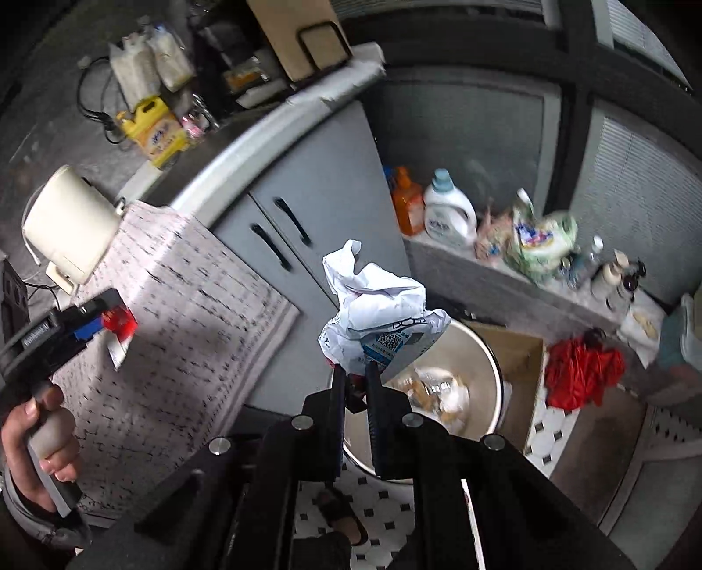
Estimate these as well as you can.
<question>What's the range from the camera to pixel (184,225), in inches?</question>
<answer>11.9 in</answer>
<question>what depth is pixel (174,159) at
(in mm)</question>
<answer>553 mm</answer>
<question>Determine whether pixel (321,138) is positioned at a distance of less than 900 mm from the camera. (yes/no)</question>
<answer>yes</answer>
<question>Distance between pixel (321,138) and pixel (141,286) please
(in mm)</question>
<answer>394 mm</answer>
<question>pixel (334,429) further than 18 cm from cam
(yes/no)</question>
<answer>no</answer>
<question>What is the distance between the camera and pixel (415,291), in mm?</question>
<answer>127 mm</answer>
